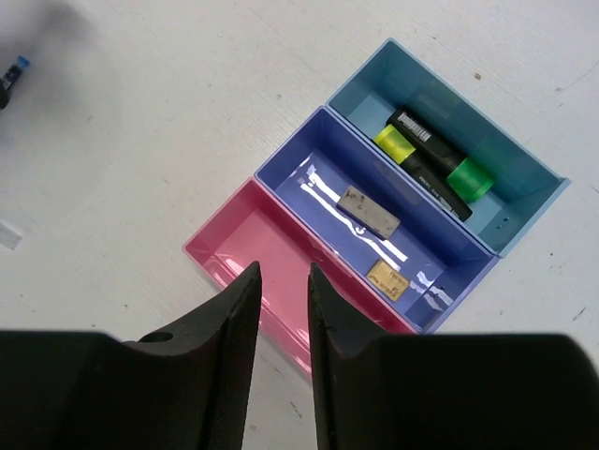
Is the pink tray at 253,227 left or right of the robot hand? left
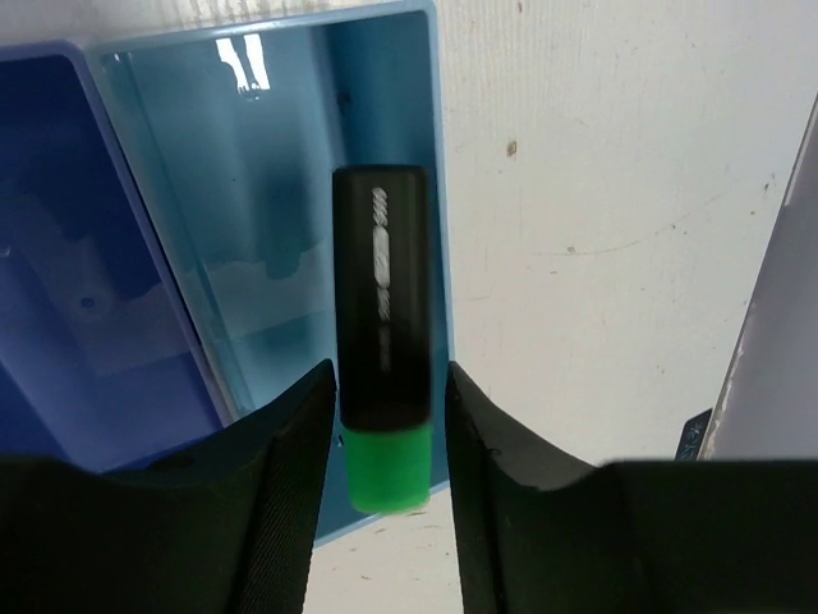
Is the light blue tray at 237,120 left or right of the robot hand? left
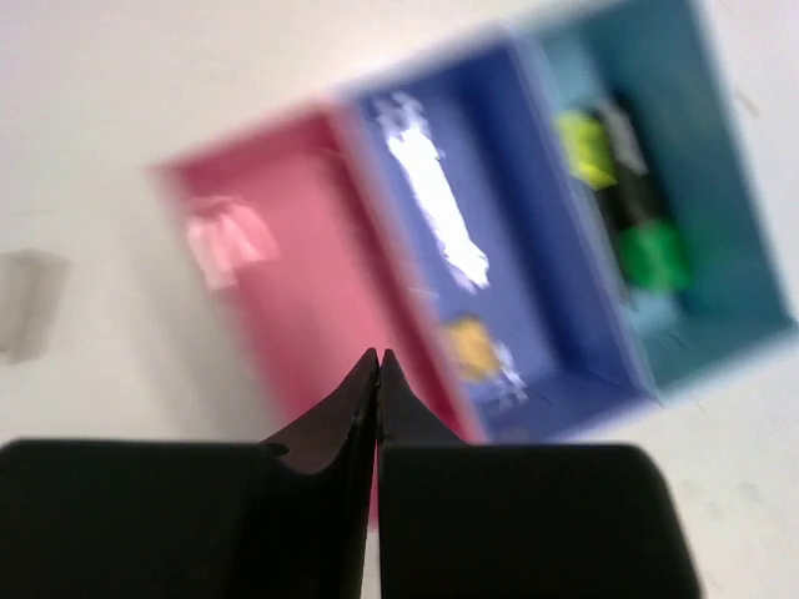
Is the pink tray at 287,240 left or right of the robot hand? left
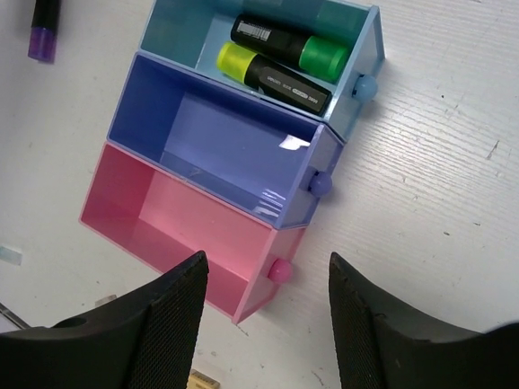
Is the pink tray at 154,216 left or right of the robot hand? left
